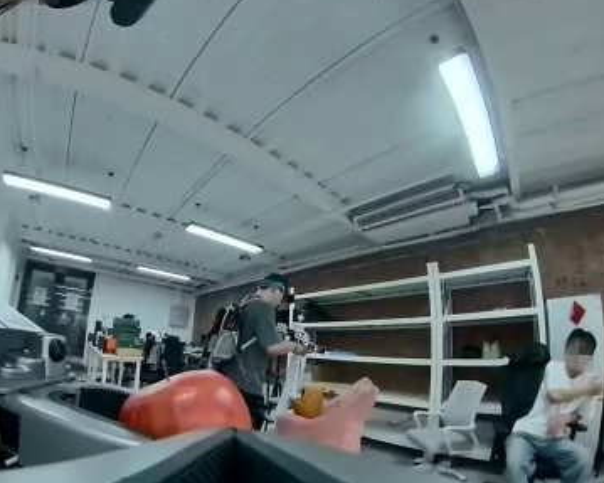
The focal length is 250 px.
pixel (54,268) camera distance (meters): 3.2
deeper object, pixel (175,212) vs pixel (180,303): pixel (180,303)
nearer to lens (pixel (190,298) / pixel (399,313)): pixel (399,313)
